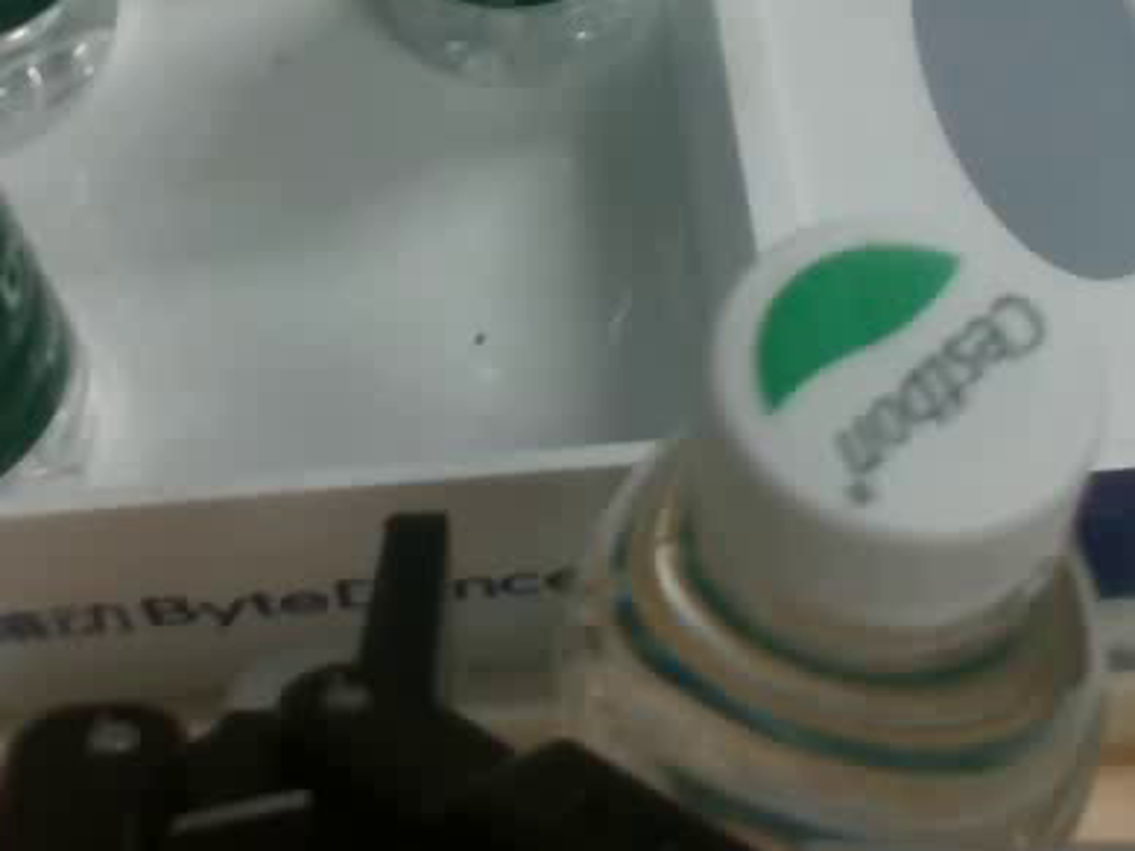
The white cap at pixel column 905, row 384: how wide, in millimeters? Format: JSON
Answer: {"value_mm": 29}
